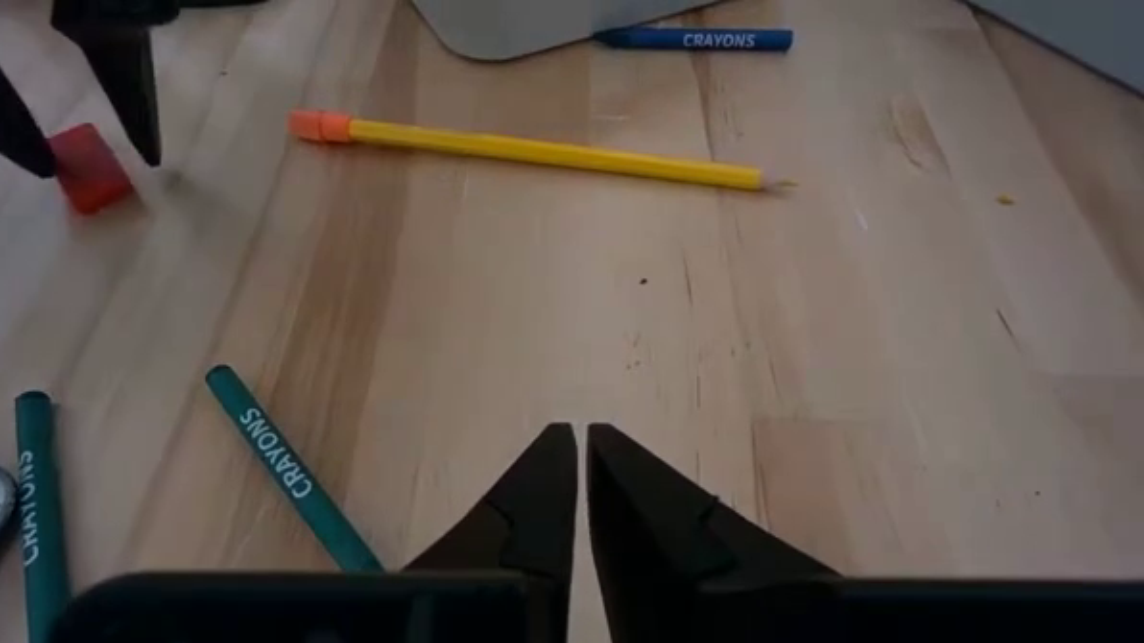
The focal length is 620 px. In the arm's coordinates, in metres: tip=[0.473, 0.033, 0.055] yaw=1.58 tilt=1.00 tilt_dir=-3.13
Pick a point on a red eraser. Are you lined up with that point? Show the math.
Red eraser: pixel (93, 179)
Going straight down, the gripper lands at: (576, 567)
Gap right in the image ≈ -0.169 m
Gap up in the image ≈ 0.130 m
Image right, in the arm's axes = (cos(yaw), sin(yaw)) = (cos(1.58), sin(1.58)) = (-0.009, 1.000)
Image up, in the arm's axes = (-sin(yaw), cos(yaw)) = (-1.000, -0.009)
Move = gap right × image right + gap up × image up = -0.169 × (-0.009, 1.000) + 0.130 × (-1.000, -0.009) = (-0.128, -0.170) m
Goal = tip + move = (0.473, 0.033) + (-0.128, -0.170) = (0.345, -0.137) m
Distance to move = √((-0.128)² + (-0.170)²) = 0.213 m
Lined up (within 0.02 m)? 0.213 ≥ 0.02, so no
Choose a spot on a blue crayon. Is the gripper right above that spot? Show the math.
Blue crayon: pixel (659, 39)
Going straight down, the gripper lands at: (576, 567)
Gap right in the image ≈ 0.044 m
Gap up in the image ≈ 0.225 m
Image right, in the arm's axes = (cos(yaw), sin(yaw)) = (cos(1.58), sin(1.58)) = (-0.009, 1.000)
Image up, in the arm's axes = (-sin(yaw), cos(yaw)) = (-1.000, -0.009)
Move = gap right × image right + gap up × image up = 0.044 × (-0.009, 1.000) + 0.225 × (-1.000, -0.009) = (-0.225, 0.042) m
Goal = tip + move = (0.473, 0.033) + (-0.225, 0.042) = (0.248, 0.075) m
Distance to move = √((-0.225)² + 0.042²) = 0.229 m
Lined up (within 0.02 m)? 0.229 ≥ 0.02, so no
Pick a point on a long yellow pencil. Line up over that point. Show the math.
Long yellow pencil: pixel (319, 125)
Going straight down, the gripper lands at: (576, 567)
Gap right in the image ≈ -0.093 m
Gap up in the image ≈ 0.158 m
Image right, in the arm's axes = (cos(yaw), sin(yaw)) = (cos(1.58), sin(1.58)) = (-0.009, 1.000)
Image up, in the arm's axes = (-sin(yaw), cos(yaw)) = (-1.000, -0.009)
Move = gap right × image right + gap up × image up = -0.093 × (-0.009, 1.000) + 0.158 × (-1.000, -0.009) = (-0.157, -0.094) m
Goal = tip + move = (0.473, 0.033) + (-0.157, -0.094) = (0.316, -0.061) m
Distance to move = √((-0.157)² + (-0.094)²) = 0.183 m
Lined up before the move (within 0.02 m)? 0.183 ≥ 0.02, so no
